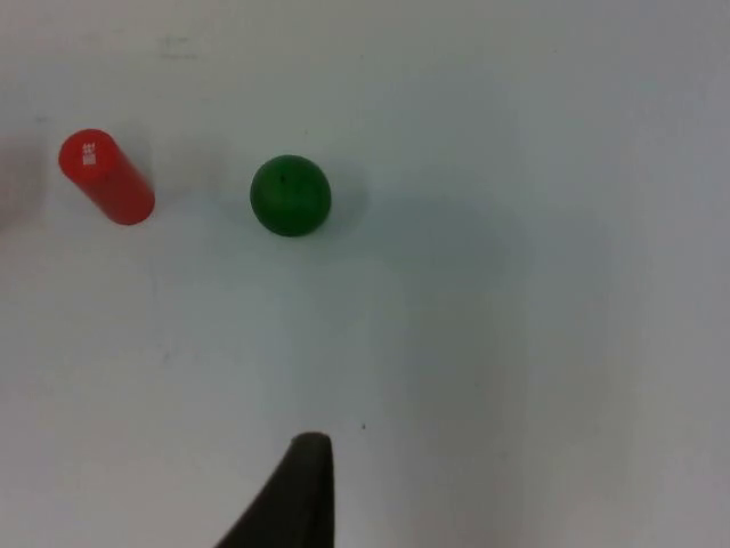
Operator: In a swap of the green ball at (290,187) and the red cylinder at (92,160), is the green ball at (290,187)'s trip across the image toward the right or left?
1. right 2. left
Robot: 2
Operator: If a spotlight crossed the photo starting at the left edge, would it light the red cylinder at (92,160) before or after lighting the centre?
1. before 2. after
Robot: 1
